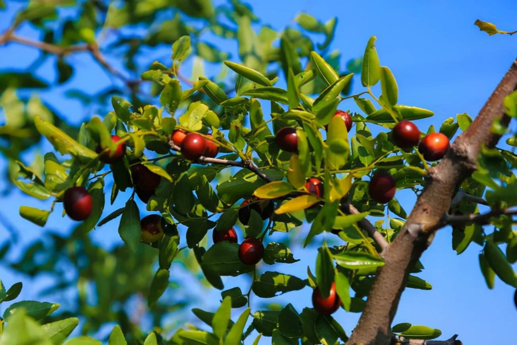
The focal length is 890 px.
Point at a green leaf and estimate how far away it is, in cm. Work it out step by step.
Location: (62, 140)
Opposite edges: (34, 121), (92, 158)
Size in the image = √((92 − 34)² + (158 − 121)²) = 69 px
Real size ≈ 4.3 cm
Depth = focal length × real size / size in the image = 890 × 4.3 / 69 = 55.5 cm
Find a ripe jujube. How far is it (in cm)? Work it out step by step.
Location: (77, 203)
Opposite edges: (73, 187), (82, 220)
Size in the image = √((82 − 73)² + (220 − 187)²) = 34 px
Real size ≈ 2.2 cm
Depth = focal length × real size / size in the image = 890 × 2.2 / 34 = 57.6 cm
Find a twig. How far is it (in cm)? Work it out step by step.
Location: (227, 162)
Opposite edges: (170, 146), (271, 179)
Size in the image = √((271 − 170)² + (179 − 146)²) = 106 px
Real size ≈ 7.3 cm
Depth = focal length × real size / size in the image = 890 × 7.3 / 106 = 61.3 cm
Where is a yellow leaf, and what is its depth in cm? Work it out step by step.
Location: (297, 204)
Opposite edges: (274, 212), (318, 198)
Size in the image = √((318 − 274)² + (212 − 198)²) = 46 px
Real size ≈ 2.9 cm
Depth = focal length × real size / size in the image = 890 × 2.9 / 46 = 56.1 cm
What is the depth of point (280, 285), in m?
0.647
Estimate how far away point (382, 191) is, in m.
0.594
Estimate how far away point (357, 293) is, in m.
0.644
